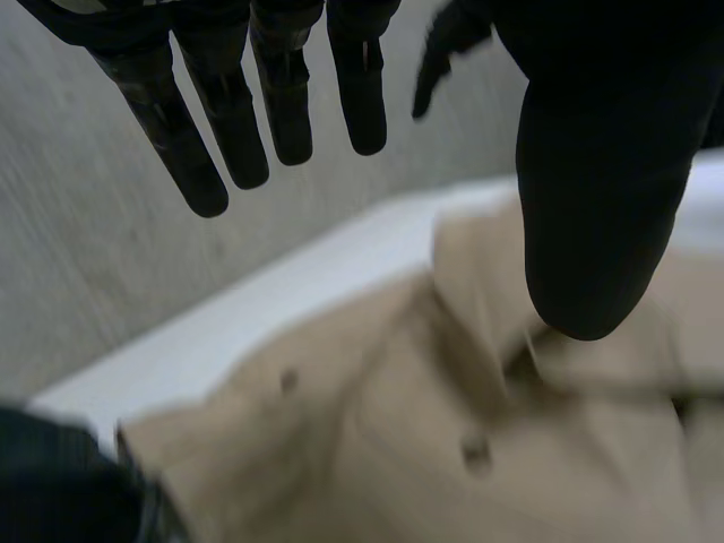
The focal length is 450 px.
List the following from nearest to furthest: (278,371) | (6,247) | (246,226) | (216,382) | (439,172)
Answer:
1. (278,371)
2. (216,382)
3. (6,247)
4. (246,226)
5. (439,172)

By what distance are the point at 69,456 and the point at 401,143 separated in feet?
3.102

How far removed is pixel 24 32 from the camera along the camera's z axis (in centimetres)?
58.0

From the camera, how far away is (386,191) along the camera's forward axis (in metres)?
1.029

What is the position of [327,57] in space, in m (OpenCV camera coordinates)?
(-0.072, -0.445, 0.900)

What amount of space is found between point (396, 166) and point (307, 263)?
1.333 feet

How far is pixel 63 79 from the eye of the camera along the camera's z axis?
609 millimetres

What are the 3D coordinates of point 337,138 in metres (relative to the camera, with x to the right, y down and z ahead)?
(-0.053, -0.286, 0.929)

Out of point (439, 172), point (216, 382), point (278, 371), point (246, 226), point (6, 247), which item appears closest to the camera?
point (278, 371)

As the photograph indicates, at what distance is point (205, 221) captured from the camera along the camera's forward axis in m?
0.751

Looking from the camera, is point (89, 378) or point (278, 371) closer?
point (278, 371)

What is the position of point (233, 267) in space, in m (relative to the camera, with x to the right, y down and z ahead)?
(-0.230, -0.014, 0.789)

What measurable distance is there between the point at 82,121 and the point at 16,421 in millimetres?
524

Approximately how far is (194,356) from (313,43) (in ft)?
2.180

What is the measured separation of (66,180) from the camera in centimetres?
61.7

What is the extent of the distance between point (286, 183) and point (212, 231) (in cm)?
17.7

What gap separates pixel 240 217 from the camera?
0.794 meters

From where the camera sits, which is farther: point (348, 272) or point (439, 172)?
point (439, 172)

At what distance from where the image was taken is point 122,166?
0.663 meters

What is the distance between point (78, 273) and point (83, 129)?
0.205 metres

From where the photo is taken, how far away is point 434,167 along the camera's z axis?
1.136 meters

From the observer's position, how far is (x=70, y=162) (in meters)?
0.620
